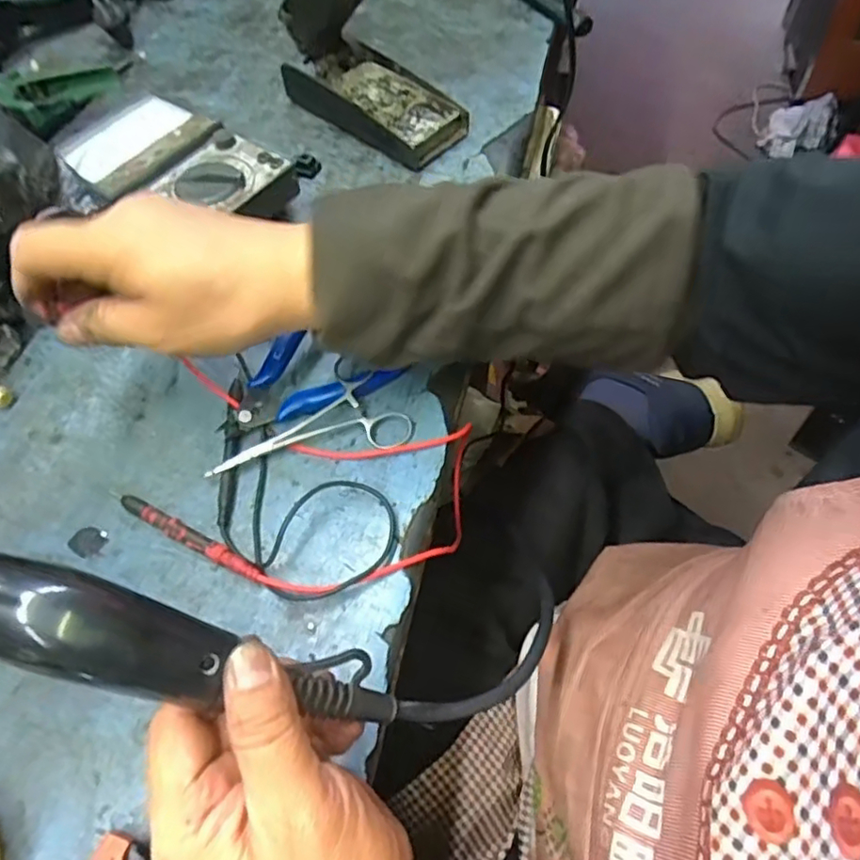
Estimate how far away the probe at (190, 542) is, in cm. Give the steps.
Edge pixels: (120, 498), (254, 574)
True size: about 8.9 cm
Size in the image = sqrt((254 - 120)^2 + (574 - 498)^2) = 154 px
Focal length: about 640 px
Depth = focal length * true size / size in the image = 640 * 8.9 / 154 = 37.0 cm
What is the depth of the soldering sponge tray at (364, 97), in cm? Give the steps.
Edge pixels: (283, 64), (442, 154)
True size: about 15.6 cm
Size in the image = sqrt((442 - 283)^2 + (154 - 64)^2) = 183 px
Depth = focal length * true size / size in the image = 640 * 15.6 / 183 = 54.6 cm
